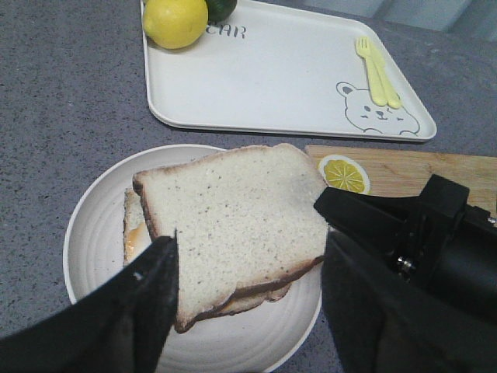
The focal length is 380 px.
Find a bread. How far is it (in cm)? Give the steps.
Pixel: (237, 206)
Endpoints: (219, 153), (261, 292)
Size in pixels = sqrt((261 - 219)^2 + (292 - 153)^2) = 145 px
Physical size ≈ 10.4 cm
Distance = focal length * physical size / size in pixels = 380 * 10.4 / 145 = 27.3 cm
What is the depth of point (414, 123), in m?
0.518
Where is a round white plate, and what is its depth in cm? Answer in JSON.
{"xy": [256, 339], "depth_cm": 28.4}
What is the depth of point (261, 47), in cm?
52.2
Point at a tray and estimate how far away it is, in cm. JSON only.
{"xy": [276, 69], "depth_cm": 50.1}
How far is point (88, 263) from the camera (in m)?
0.274
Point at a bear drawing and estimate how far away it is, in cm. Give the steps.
Pixel: (365, 114)
Endpoints: (345, 100), (414, 134)
Size in pixels = sqrt((414 - 345)^2 + (134 - 100)^2) = 77 px
Physical size ≈ 10.0 cm
Distance = focal length * physical size / size in pixels = 380 * 10.0 / 77 = 49.4 cm
